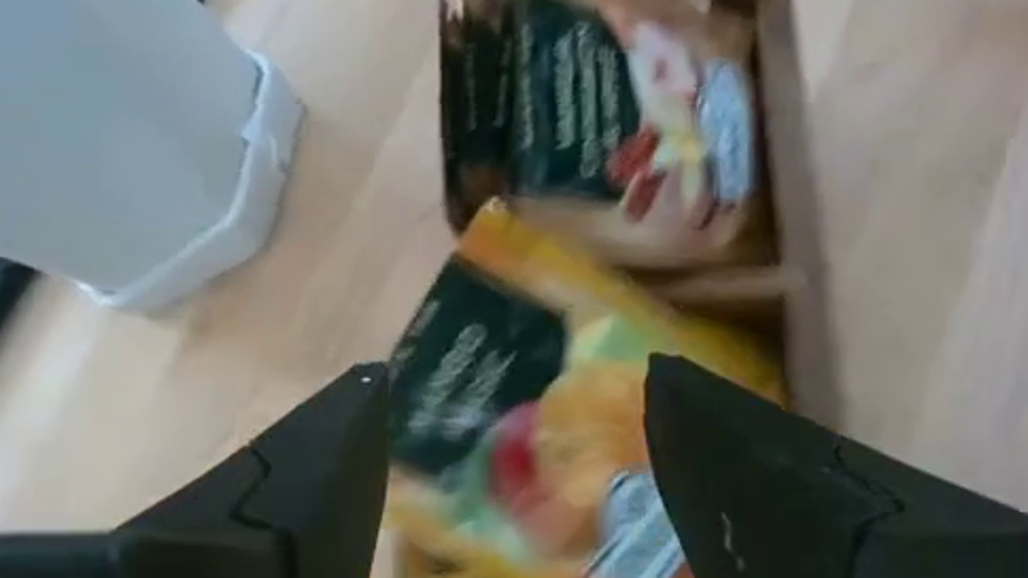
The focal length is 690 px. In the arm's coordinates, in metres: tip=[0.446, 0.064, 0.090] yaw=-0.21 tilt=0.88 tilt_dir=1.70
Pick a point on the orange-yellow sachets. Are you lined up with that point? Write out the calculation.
Orange-yellow sachets: pixel (559, 451)
Going straight down, the gripper lands at: (551, 410)
Offset right in the image ≈ 0.000 m
Offset up in the image ≈ -0.007 m
Image right, in the arm's axes = (cos(yaw), sin(yaw)) = (cos(-0.21), sin(-0.21)) = (0.978, -0.208)
Image up, in the arm's axes = (-sin(yaw), cos(yaw)) = (0.208, 0.978)
Move = offset right · image right + offset up · image up = 0.000 · (0.978, -0.208) + (-0.007) · (0.208, 0.978) = (-0.001, -0.007) m
Target = tip + move = (0.446, 0.064) + (-0.001, -0.007) = (0.445, 0.057) m
Length of the move = √((-0.001)² + (-0.007)²) = 0.007 m
Lined up (within 0.02 m)? 0.007 < 0.02, so yes
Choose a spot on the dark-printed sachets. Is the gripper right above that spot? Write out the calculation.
Dark-printed sachets: pixel (580, 88)
Going straight down, the gripper lands at: (551, 410)
Offset right in the image ≈ 0.014 m
Offset up in the image ≈ 0.064 m
Image right, in the arm's axes = (cos(yaw), sin(yaw)) = (cos(-0.21), sin(-0.21)) = (0.978, -0.208)
Image up, in the arm's axes = (-sin(yaw), cos(yaw)) = (0.208, 0.978)
Move = offset right · image right + offset up · image up = 0.014 · (0.978, -0.208) + 0.064 · (0.208, 0.978) = (0.027, 0.060) m
Target = tip + move = (0.446, 0.064) + (0.027, 0.060) = (0.473, 0.124) m
Length of the move = √(0.027² + 0.060²) = 0.066 m
Lined up (within 0.02 m)? 0.066 ≥ 0.02, so no
